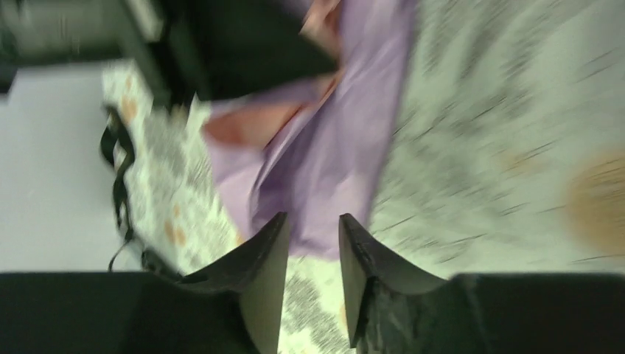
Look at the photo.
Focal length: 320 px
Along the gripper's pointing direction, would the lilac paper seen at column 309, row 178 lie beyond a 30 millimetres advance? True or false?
True.
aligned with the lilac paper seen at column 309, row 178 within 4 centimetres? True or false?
False.
